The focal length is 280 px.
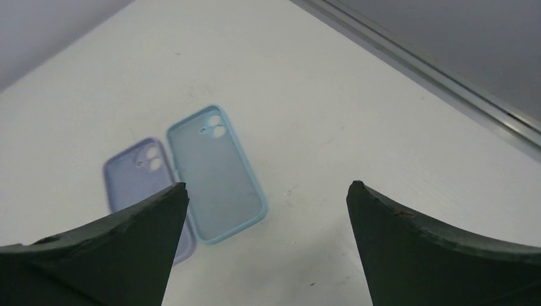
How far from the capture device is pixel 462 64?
11.29 inches

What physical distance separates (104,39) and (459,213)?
21.71 inches

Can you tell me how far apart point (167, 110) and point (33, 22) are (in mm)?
287

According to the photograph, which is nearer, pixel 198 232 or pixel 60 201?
pixel 198 232

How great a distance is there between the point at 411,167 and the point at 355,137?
61 millimetres

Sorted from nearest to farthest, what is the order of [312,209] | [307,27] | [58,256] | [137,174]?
1. [58,256]
2. [312,209]
3. [137,174]
4. [307,27]

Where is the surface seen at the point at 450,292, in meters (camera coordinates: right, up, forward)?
(0.044, -0.033, 0.067)

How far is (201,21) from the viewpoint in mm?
426

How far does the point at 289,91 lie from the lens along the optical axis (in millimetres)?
332

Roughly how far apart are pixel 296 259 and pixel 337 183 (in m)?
0.082

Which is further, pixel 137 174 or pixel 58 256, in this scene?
pixel 137 174

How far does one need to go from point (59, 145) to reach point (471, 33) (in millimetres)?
513

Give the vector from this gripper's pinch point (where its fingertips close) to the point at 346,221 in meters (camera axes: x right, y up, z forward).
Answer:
(0.071, -0.043, 0.105)

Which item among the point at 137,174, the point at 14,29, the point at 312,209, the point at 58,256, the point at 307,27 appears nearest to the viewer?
the point at 58,256

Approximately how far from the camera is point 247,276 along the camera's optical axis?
253mm

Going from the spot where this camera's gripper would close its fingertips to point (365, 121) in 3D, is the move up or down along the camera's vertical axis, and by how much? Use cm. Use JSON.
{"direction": "up", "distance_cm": 5.4}

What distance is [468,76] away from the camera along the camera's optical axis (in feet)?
0.940

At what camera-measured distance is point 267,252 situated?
0.258m

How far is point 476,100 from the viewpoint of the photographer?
27.6 centimetres

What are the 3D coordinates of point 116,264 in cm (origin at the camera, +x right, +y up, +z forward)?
(-4.6, -3.2, 8.0)

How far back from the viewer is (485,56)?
266 mm

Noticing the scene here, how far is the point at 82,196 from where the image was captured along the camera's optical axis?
1.099 ft

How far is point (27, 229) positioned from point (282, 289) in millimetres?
321

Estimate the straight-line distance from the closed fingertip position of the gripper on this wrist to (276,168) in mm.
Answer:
144

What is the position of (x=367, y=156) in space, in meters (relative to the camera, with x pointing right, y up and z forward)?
(0.096, -0.001, 0.276)

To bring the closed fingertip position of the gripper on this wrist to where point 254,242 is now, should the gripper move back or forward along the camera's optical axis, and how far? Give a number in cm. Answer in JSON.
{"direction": "forward", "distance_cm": 11.6}

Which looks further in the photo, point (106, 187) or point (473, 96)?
point (106, 187)
